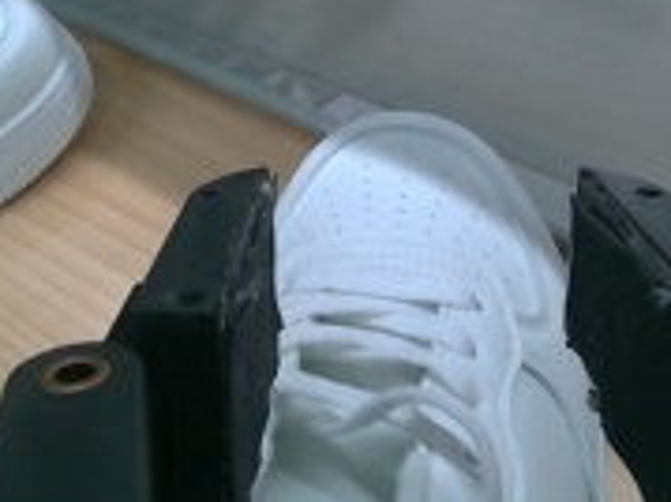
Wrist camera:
Q1. What's the depth of pixel (384,147) in this frame? Use a full sentence.
A1. The estimated depth of pixel (384,147) from the camera is 24.1 cm.

Q2. between pixel (455,309) and pixel (275,151) which is further from camera
Use a full sentence.
A2. Between pixel (455,309) and pixel (275,151), the greater distance from the camera belongs to pixel (275,151).

Q3. which one closer to camera, pixel (238,43) or pixel (305,207)? Use a full sentence.
A3. Comparing pixel (238,43) with pixel (305,207), the nearer to the camera is pixel (305,207).

Q4. camera to pixel (215,485) distance pls
Tell me briefly.
A4. The photo places pixel (215,485) at a depth of 7.2 cm.

Q5. How much distance lies between pixel (455,309) and pixel (511,354), point to point? Use a full sentence.
A5. The real-world distance between pixel (455,309) and pixel (511,354) is approximately 1.6 cm.

